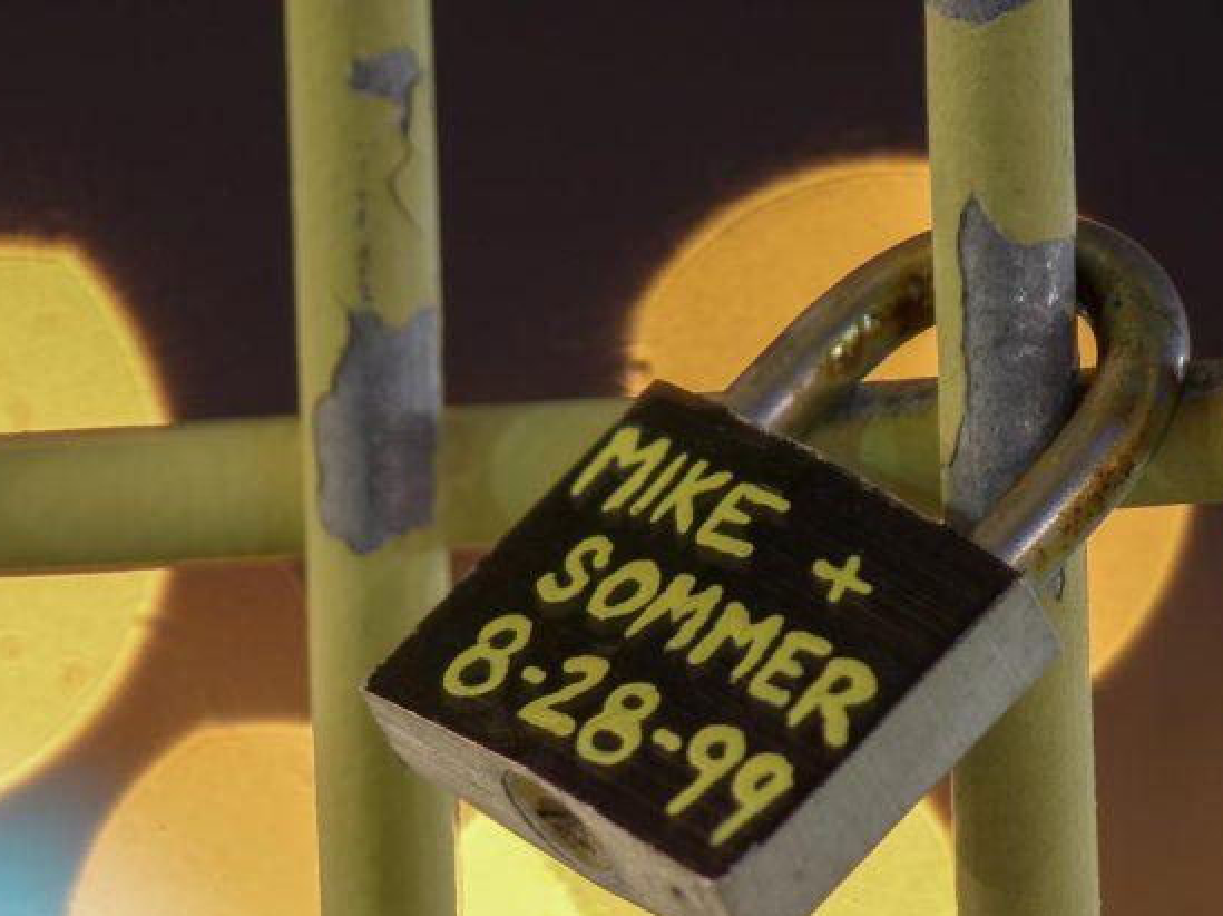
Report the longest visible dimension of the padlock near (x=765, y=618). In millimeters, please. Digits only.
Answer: 62
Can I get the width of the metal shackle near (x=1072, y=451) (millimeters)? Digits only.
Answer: 26
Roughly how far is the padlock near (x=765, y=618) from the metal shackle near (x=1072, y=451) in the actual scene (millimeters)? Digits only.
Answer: 27
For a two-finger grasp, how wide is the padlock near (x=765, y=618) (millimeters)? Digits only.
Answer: 35
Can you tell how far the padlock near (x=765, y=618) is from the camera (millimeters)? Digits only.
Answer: 223
